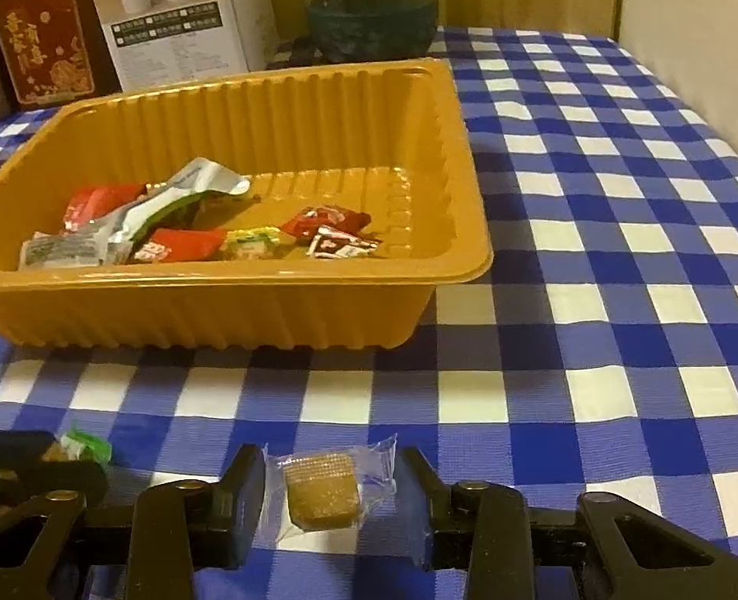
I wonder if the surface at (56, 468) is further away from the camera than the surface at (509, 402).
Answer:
nope
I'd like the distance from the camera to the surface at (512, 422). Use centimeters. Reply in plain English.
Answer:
The surface at (512, 422) has a depth from the camera of 22.0 cm.
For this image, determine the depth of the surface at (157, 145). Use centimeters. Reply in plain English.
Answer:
Measured from the camera, the surface at (157, 145) is 37.1 cm away.
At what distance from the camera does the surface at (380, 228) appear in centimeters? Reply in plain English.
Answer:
Relative to the camera, the surface at (380, 228) sits at a depth of 32.0 cm.
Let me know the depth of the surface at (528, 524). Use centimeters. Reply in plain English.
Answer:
The camera sees the surface at (528, 524) at a depth of 8.0 cm.
